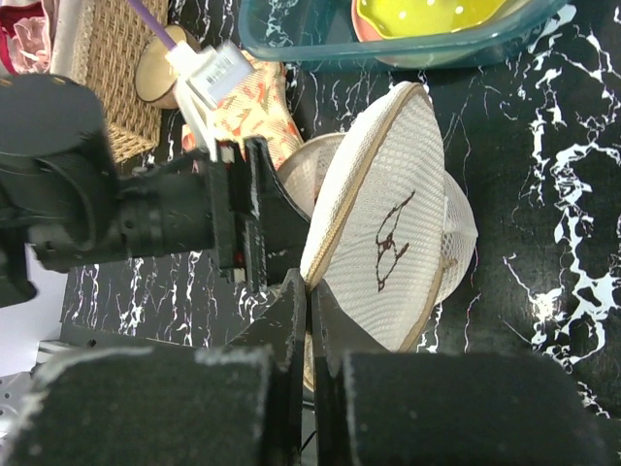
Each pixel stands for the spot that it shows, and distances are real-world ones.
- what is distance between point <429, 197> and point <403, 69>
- Taking depth into account, point <429, 197> and point <403, 69> are 27.1 cm apart.
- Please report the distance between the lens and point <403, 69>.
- Point <403, 69> appears at a camera distance of 41.5 cm.
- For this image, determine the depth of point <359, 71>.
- Point <359, 71> has a depth from the camera of 45.4 cm.
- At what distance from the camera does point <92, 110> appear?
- From the viewpoint of this photo, point <92, 110> is 18.4 cm away.
